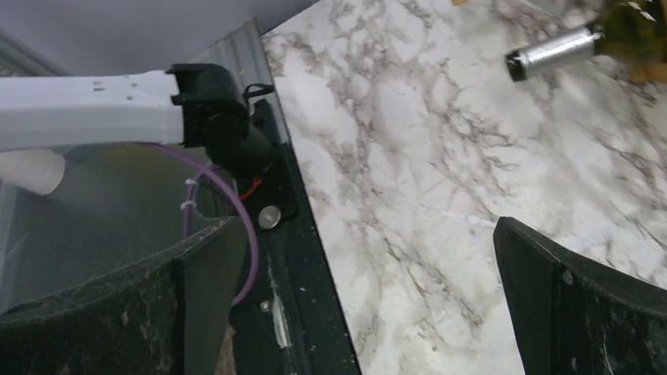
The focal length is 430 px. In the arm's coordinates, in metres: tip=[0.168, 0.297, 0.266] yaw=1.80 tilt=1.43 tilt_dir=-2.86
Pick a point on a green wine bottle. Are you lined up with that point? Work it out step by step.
Green wine bottle: at (627, 34)
Spot straight below the gripper: (488, 342)
Gap right in the picture ≈ 0.152 m
Gap up in the picture ≈ 0.209 m
Picture right, in the arm's axes = (cos(yaw), sin(yaw)) = (cos(1.80), sin(1.80)) = (-0.227, 0.974)
Picture up, in the arm's axes = (-sin(yaw), cos(yaw)) = (-0.974, -0.227)
Move = gap right * picture right + gap up * picture up = 0.152 * (-0.227, 0.974) + 0.209 * (-0.974, -0.227) = (-0.238, 0.101) m
Goal = tip + move = (0.168, 0.297) + (-0.238, 0.101) = (-0.070, 0.398) m
Distance to move = sqrt((-0.238)^2 + 0.101^2) = 0.259 m
Lined up (within 0.02 m)? 0.259 >= 0.02, so no
